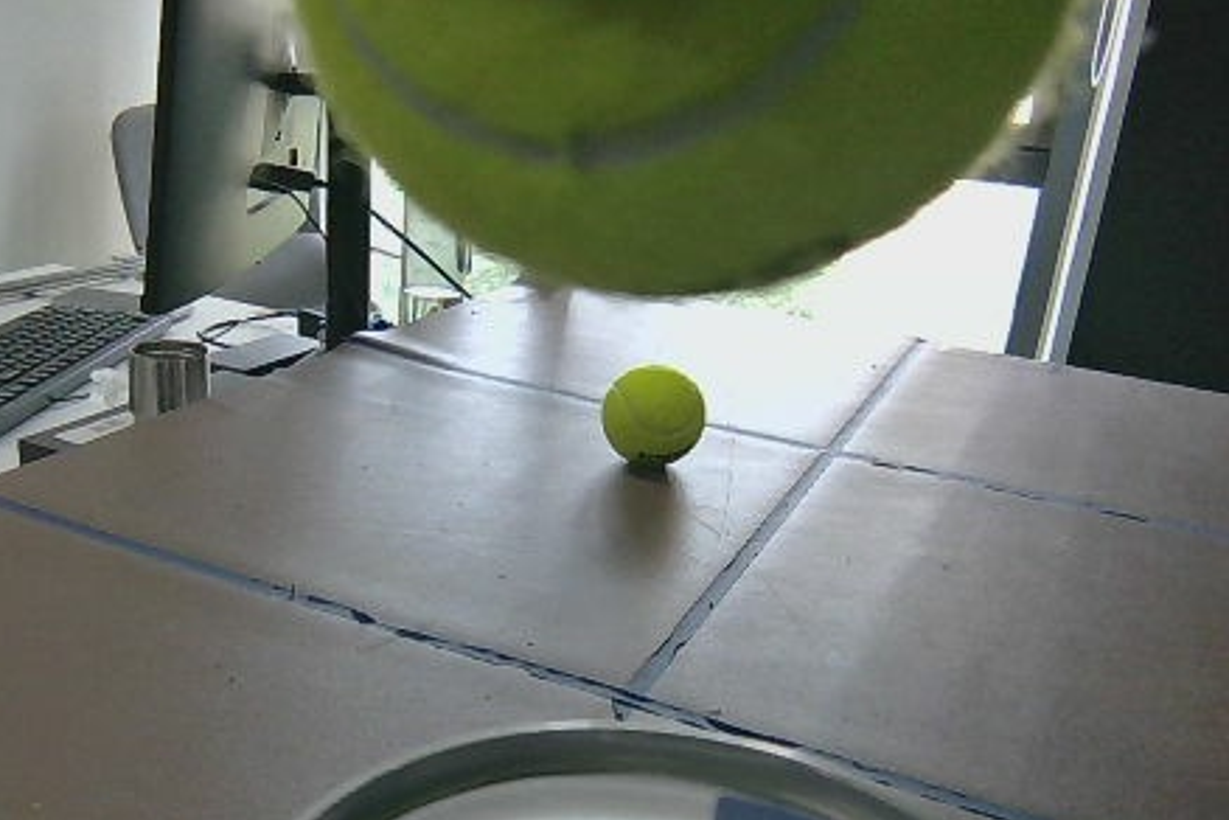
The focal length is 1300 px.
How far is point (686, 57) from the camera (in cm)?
11.3
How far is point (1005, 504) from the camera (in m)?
0.844
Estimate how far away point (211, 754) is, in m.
0.505
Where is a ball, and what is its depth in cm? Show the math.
Position in the image: (686, 40)
Endpoints: (310, 56), (1053, 56)
Size in pixels = 1053 - 310 = 743 px
Physical size ≈ 6.8 cm
Depth = focal length × physical size / size in pixels = 1300 × 6.8 / 743 = 11.9 cm
